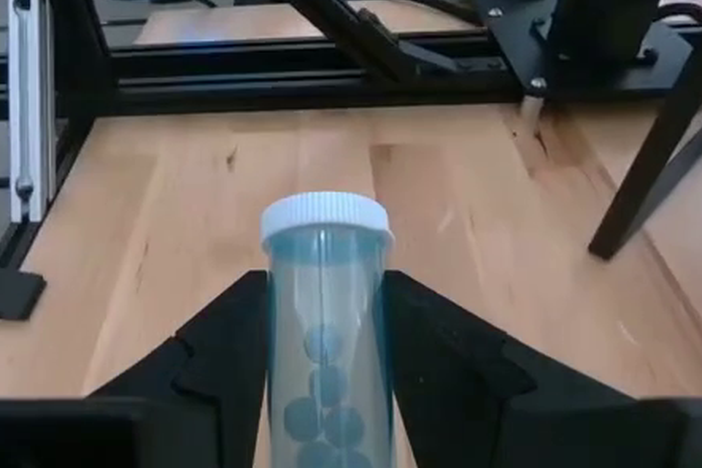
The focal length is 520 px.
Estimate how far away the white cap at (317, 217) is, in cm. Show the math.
Real size ≈ 2.5 cm
Edges: (262, 220), (387, 215)
Size in pixels = √((387 - 262)² + (220 - 215)²) = 125 px
Distance from the camera = focal length × real size / size in pixels = 520 × 2.5 / 125 = 10.4 cm
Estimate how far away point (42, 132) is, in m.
0.316
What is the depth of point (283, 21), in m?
0.476
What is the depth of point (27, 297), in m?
0.258
